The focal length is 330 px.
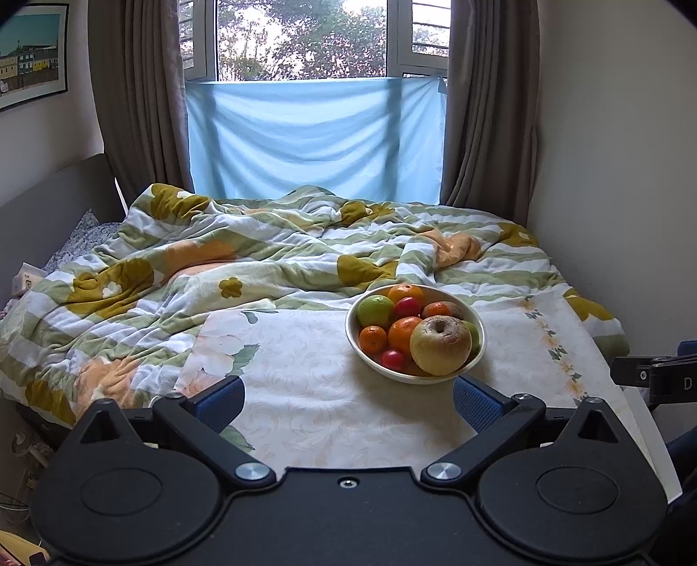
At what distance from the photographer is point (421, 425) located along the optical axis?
34.3cm

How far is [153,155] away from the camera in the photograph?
1204mm

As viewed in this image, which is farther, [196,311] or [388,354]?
[196,311]

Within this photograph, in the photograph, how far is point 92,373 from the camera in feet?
1.938

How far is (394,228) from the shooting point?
3.690 ft

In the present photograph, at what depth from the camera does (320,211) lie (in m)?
1.197

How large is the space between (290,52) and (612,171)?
55.78 inches

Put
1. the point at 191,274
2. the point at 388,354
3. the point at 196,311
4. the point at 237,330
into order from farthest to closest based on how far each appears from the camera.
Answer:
the point at 191,274 → the point at 196,311 → the point at 237,330 → the point at 388,354

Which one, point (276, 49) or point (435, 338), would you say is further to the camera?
point (276, 49)

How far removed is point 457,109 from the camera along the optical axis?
118.3cm

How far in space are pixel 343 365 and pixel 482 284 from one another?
64.7cm

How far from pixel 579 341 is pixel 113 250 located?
129.3cm

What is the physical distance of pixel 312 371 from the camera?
16.06 inches

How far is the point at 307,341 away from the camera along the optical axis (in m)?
0.452

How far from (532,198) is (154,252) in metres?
1.557

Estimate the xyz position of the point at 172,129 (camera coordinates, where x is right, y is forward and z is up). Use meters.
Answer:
(-0.803, 1.161, 0.799)

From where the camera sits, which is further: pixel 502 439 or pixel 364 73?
pixel 364 73

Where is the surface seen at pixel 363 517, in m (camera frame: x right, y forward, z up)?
(0.003, 0.049, -0.038)

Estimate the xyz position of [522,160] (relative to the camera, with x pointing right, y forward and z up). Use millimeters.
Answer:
(793, 1225, 660)

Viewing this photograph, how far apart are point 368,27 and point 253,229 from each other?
1124 millimetres

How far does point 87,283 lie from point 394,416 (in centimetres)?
95.4

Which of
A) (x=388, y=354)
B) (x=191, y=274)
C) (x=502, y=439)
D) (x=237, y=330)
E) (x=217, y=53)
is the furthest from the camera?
(x=217, y=53)

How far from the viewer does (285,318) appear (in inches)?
19.41
